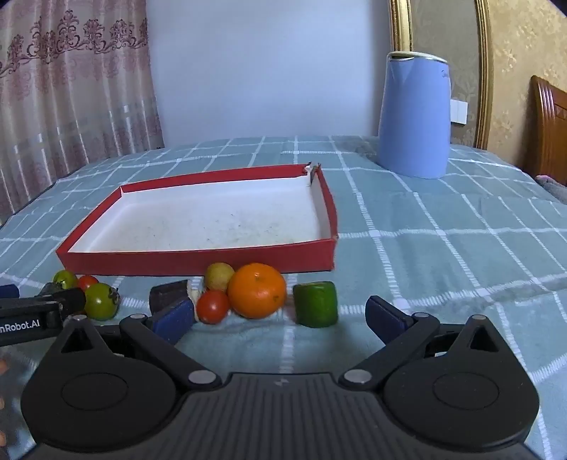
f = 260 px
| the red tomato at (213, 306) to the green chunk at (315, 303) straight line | 7.5 centimeters |
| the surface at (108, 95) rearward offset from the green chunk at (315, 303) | 82.2 centimeters |
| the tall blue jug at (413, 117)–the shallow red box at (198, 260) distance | 40.6 centimeters |
